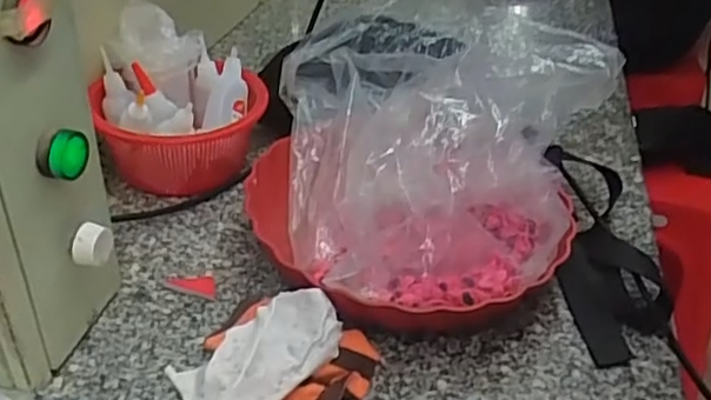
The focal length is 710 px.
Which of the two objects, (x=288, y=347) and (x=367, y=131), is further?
(x=367, y=131)

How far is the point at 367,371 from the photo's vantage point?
463 millimetres

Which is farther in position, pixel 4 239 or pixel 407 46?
pixel 407 46

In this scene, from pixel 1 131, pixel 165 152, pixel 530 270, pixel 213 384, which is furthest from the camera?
pixel 165 152

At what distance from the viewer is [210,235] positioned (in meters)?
0.571

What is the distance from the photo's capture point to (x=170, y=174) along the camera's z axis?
585 millimetres

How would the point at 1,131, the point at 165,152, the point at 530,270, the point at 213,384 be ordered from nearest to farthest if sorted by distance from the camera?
the point at 1,131, the point at 213,384, the point at 530,270, the point at 165,152

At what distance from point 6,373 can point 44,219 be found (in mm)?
95

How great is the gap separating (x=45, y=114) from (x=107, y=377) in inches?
6.75

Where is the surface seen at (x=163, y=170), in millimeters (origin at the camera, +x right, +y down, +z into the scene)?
(-156, -24, 578)

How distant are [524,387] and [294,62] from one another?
1.115ft

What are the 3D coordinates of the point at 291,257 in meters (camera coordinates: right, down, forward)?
(-0.050, 0.044, 0.553)

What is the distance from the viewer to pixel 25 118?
374 mm

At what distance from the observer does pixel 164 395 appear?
44.2cm

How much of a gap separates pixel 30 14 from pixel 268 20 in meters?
0.617

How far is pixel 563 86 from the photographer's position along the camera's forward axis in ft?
1.901

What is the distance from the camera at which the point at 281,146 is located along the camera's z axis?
0.596m

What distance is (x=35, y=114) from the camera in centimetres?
38.0

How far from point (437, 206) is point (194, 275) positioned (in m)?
0.186

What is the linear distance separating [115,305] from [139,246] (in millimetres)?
66

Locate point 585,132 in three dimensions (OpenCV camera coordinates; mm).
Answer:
(243, -72, 748)

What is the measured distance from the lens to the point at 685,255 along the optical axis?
1125 mm

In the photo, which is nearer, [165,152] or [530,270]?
[530,270]
